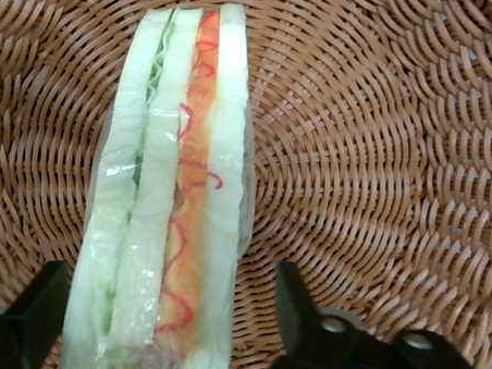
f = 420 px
Image up/down needed from the tool axis for the basket at pixel (401, 60) - Up.
required lateral move for the basket at pixel (401, 60) - Right.
remaining stroke from the jaw tips to the basket at pixel (401, 60) - 6.1 cm.
